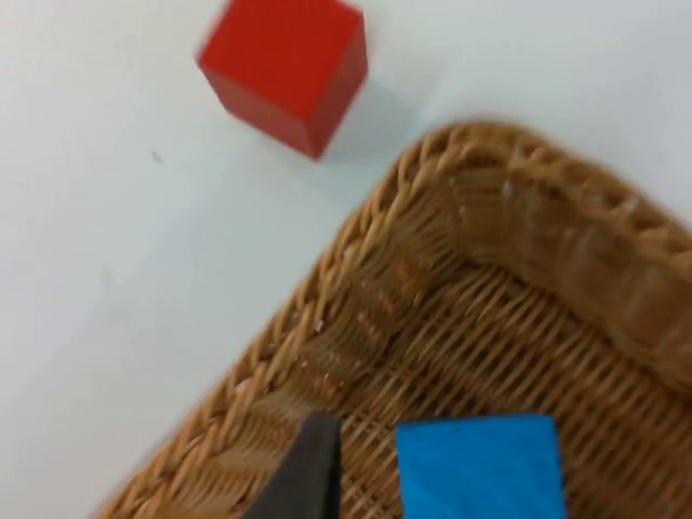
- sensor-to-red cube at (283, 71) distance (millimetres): 247
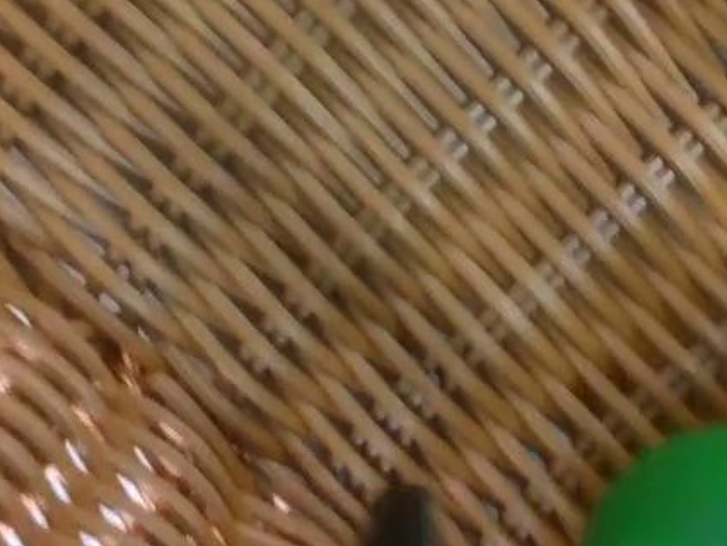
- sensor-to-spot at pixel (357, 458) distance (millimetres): 155
